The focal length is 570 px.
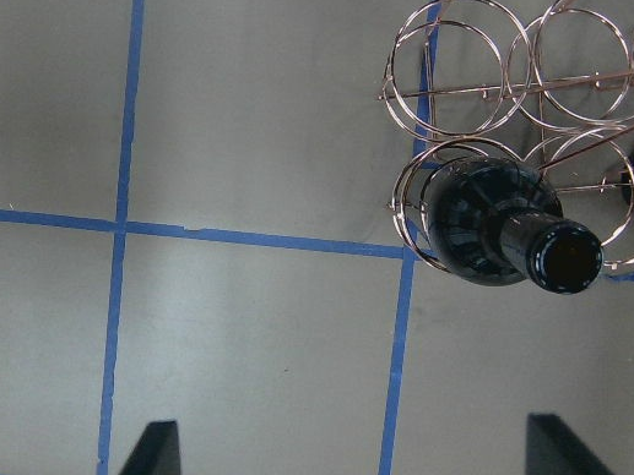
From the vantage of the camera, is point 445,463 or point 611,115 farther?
point 445,463

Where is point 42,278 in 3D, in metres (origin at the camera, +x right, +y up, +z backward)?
(-0.238, -0.036, -0.489)

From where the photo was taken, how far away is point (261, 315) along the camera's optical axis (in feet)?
1.584

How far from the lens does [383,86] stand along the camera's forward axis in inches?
17.97

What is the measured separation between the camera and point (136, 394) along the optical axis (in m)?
0.496

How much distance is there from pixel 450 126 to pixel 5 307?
41.1 cm

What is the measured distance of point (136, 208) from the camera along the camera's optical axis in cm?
47.9

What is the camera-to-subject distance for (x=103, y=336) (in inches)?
19.36

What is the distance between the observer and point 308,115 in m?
0.464

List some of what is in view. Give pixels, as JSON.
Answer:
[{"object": "basket", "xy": [500, 88]}]

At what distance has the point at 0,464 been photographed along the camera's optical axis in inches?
20.03

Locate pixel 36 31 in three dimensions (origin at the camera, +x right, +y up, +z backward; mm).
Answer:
(-236, 174, -468)

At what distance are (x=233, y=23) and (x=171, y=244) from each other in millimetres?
191

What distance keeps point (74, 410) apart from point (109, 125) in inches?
9.89

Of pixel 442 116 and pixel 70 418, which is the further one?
pixel 70 418

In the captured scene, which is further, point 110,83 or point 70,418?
point 70,418

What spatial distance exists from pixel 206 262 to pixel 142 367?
0.109m

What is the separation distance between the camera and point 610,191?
457 mm
